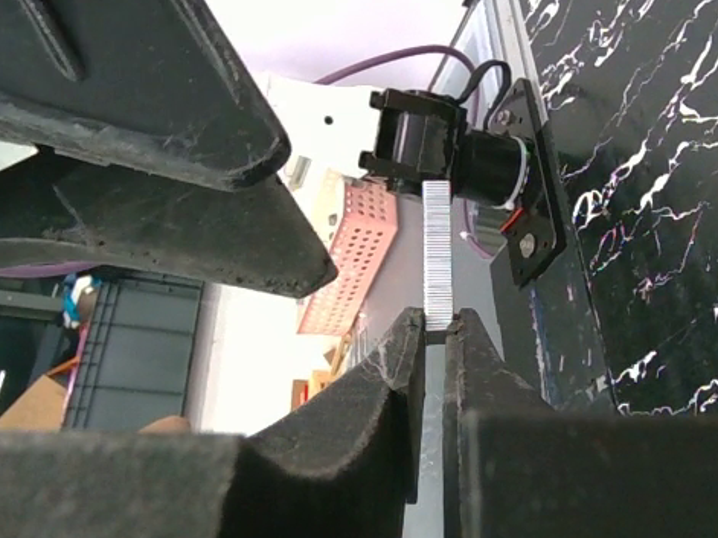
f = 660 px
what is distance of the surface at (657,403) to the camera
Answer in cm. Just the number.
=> 36.0
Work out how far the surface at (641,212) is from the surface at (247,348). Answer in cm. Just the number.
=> 166.4
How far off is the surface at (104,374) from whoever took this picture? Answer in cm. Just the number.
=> 233.4
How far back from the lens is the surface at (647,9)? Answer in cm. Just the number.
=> 42.8
